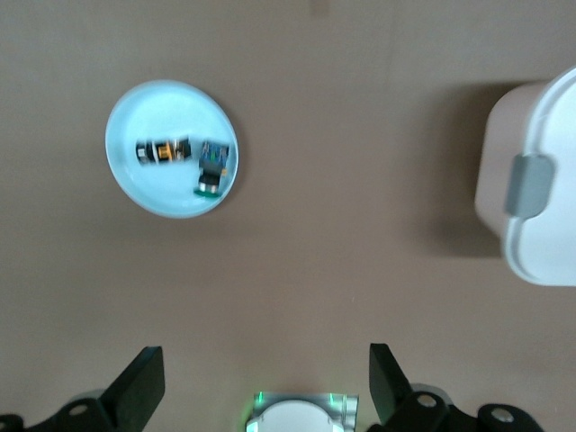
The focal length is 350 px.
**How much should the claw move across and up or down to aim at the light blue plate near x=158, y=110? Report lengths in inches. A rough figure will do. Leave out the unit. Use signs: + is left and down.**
[7, -7]

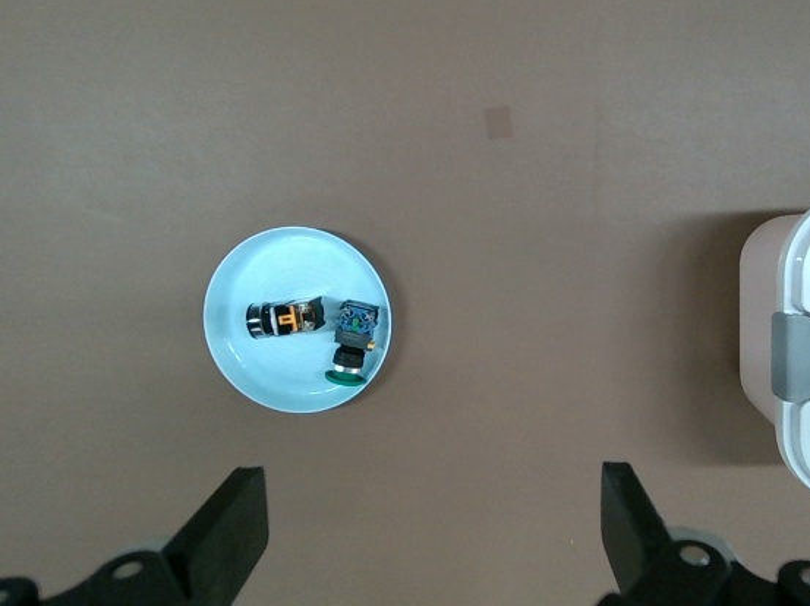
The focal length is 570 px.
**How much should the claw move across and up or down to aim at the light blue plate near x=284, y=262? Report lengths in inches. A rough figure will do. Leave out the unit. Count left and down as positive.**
[7, -1]

